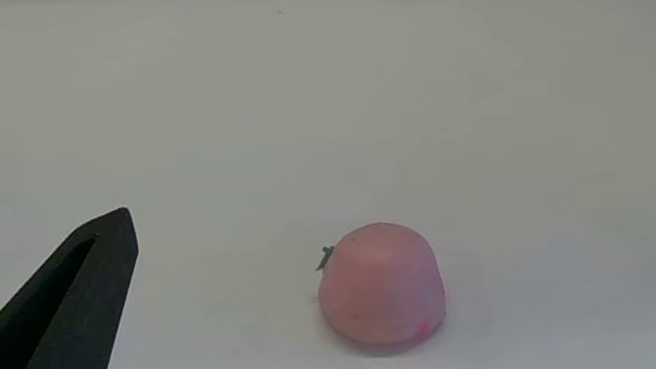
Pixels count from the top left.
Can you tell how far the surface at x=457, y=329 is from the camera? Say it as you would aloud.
Thirty-three centimetres

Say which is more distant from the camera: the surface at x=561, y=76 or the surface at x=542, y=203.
The surface at x=561, y=76

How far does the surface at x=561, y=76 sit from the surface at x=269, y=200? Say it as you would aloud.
Twenty-five centimetres

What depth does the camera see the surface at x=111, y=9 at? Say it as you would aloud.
Sixty-five centimetres

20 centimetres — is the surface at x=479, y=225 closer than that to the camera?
No

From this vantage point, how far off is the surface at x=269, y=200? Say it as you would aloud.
Forty-one centimetres

